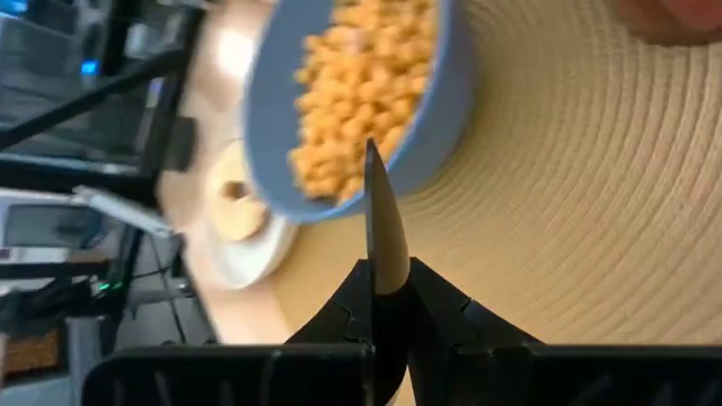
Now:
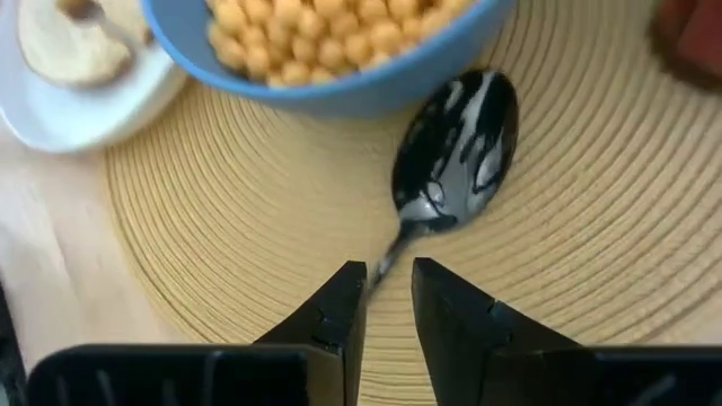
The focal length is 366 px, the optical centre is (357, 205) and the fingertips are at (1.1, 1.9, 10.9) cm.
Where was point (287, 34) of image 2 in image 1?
[339, 162]
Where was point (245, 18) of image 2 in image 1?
[312, 164]
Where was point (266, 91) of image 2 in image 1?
[337, 207]
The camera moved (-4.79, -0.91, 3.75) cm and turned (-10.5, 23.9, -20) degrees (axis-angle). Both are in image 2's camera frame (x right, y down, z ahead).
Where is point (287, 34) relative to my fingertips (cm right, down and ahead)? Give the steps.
Same point in image 1: (339, 162)
Lens distortion: small
Corrected for the turn = (339, 162) rotated by (10.5, -23.9, 20) degrees = (204, 50)
Shift in x = 204 - 287 = -83 px
Pixels from centre = 204 - 357 = -153 px
Depth = (focal length · move right - pixels from centre · move ahead) / shift = (366 · (-4.79) - (-153) · 3.75) / (-83) = (-1753.14 - (-573.75)) / (-83) = -1179.39 / (-83) = 14.2 cm
Right of the camera = (x - centre x) · depth / focal length = (287 - 357) · 14.2 / 366 = -2.7 cm
Down from the camera = (y - centre y) · depth / focal length = (34 - 205) · 14.2 / 366 = -6.6 cm
Offset = (right, down, depth) - fingertips = (-2.7, -6.6, 14.2) - (1.1, 1.9, 10.9) = (-3.8, -8.5, 3.3) cm
Between the fingers? no
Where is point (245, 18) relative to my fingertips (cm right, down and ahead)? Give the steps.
Same point in image 1: (312, 164)
Lens distortion: small
Corrected for the turn = (312, 164) rotated by (10.5, -23.9, 20) degrees = (170, 37)
Shift in x = 170 - 245 = -75 px
Pixels from centre = 170 - 357 = -187 px
Depth = (focal length · move right - pixels from centre · move ahead) / shift = (366 · (-4.79) - (-187) · 3.75) / (-75) = (-1753.14 - (-701.25)) / (-75) = -1051.89 / (-75) = 14.0 cm
Right of the camera = (x - centre x) · depth / focal length = (245 - 357) · 14.0 / 366 = -4.3 cm
Down from the camera = (y - centre y) · depth / focal length = (18 - 205) · 14.0 / 366 = -7.2 cm
Offset = (right, down, depth) - fingertips = (-4.3, -7.2, 14.0) - (1.1, 1.9, 10.9) = (-5.4, -9.1, 3.1) cm
Between the fingers? no
